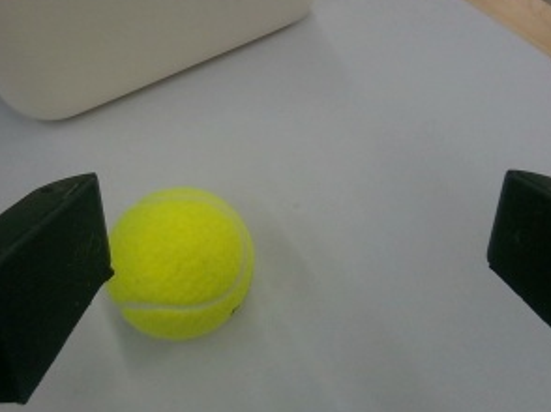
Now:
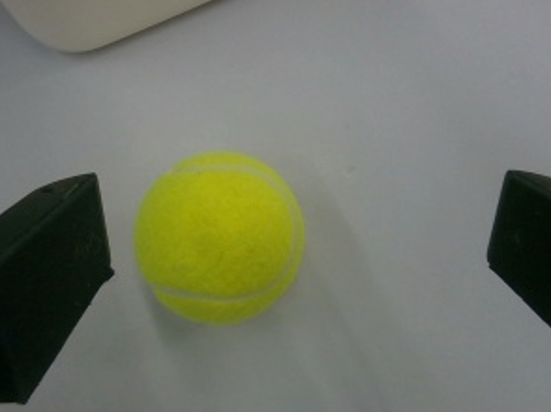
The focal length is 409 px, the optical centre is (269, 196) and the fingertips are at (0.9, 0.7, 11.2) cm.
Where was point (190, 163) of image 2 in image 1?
[152, 197]
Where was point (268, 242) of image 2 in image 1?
[220, 255]
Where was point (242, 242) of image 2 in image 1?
[196, 254]
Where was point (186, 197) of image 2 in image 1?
[148, 221]
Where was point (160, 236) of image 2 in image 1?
[125, 255]
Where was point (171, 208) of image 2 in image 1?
[135, 231]
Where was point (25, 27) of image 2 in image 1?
[5, 98]
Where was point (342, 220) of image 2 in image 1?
[291, 248]
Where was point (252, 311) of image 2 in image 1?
[208, 323]
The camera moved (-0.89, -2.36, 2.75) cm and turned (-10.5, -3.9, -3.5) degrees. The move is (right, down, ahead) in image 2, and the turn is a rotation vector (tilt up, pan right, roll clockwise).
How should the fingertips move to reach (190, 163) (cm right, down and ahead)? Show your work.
Match in image 1: (152, 197)
Lens distortion: small
Corrected for the turn = (152, 197) rotated by (10.5, 3.9, 3.5) degrees = (182, 116)
Shift in y = 116 − 163 = -47 px
Pixels from centre = 116 − 196 = -80 px
Depth = (focal length × move down − pixels from centre × move ahead) ÷ shift = (409 × (-2.36) − (-80) × 2.75) ÷ (-47) = (-965.24 − (-220)) ÷ (-47) = -745.24 ÷ (-47) = 15.9 cm
Right of the camera = (x − centre x) × depth ÷ focal length = (190 − 269) × 15.9 ÷ 409 = -3.1 cm
Down from the camera = (y − centre y) × depth ÷ focal length = (163 − 196) × 15.9 ÷ 409 = -1.3 cm
Offset = (right, down, depth) − fingertips = (-3.1, -1.3, 15.9) − (0.9, 0.7, 11.2) = (-4.0, -2.0, 4.7) cm
Between the fingers? no
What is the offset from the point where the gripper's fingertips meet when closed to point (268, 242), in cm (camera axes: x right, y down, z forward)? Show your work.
Match in image 1: (220, 255)
Lens distortion: small
Corrected for the turn = (220, 255) rotated by (10.5, 3.9, 3.5) degrees = (247, 177)
Shift in y = 177 − 242 = -65 px
Pixels from centre = 177 − 196 = -19 px
Depth = (focal length × move down − pixels from centre × move ahead) ÷ shift = (409 × (-2.36) − (-19) × 2.75) ÷ (-65) = (-965.24 − (-52.25)) ÷ (-65) = -912.99 ÷ (-65) = 14.0 cm
Right of the camera = (x − centre x) × depth ÷ focal length = (268 − 269) × 14.0 ÷ 409 = 0.0 cm
Down from the camera = (y − centre y) × depth ÷ focal length = (242 − 196) × 14.0 ÷ 409 = 1.6 cm
Offset = (right, down, depth) − fingertips = (0.0, 1.6, 14.0) − (0.9, 0.7, 11.2) = (-0.9, 0.9, 2.8) cm
Between the fingers? no
